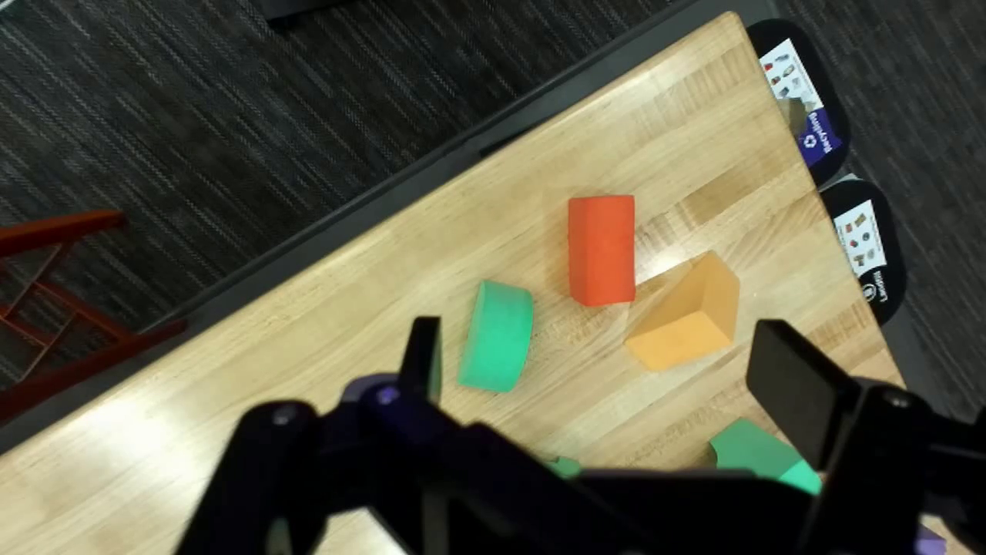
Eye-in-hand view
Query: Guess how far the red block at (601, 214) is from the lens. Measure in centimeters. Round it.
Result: Around 38 cm.
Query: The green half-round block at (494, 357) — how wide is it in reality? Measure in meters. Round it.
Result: My estimate is 0.04 m.
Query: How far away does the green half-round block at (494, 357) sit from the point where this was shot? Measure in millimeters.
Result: 382 mm, roughly.
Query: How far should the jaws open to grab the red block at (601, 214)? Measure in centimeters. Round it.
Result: About 5 cm, judging by the image.
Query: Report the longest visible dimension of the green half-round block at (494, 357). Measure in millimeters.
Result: Estimated 74 mm.
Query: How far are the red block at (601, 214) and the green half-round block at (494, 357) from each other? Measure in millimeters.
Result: Looks like 121 mm.
